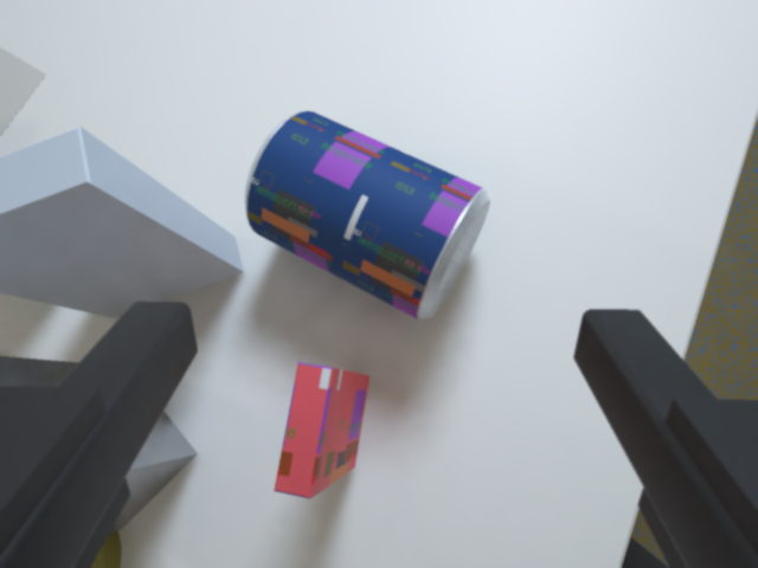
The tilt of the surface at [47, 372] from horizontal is 90 deg.
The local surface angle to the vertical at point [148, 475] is 0 deg.
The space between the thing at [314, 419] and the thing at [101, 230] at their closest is 3.5 inches.
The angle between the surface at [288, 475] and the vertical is 90 deg.
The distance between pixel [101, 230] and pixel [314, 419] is 4.7 inches.
